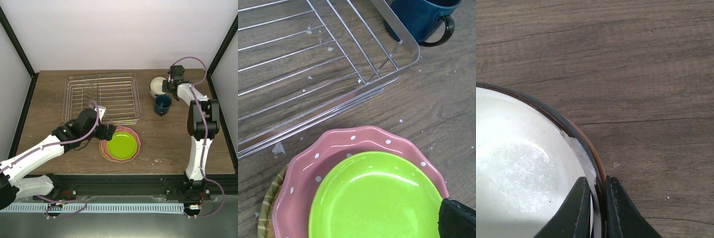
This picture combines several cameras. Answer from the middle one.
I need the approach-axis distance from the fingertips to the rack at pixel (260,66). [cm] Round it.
Roughly 25 cm
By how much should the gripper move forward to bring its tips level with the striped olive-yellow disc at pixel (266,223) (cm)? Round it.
Roughly 9 cm
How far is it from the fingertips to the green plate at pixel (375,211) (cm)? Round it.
Roughly 15 cm
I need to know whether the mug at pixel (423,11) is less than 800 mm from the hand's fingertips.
Yes
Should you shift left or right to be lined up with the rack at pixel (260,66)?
Left
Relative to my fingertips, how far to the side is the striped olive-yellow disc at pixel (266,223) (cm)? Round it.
7 cm left
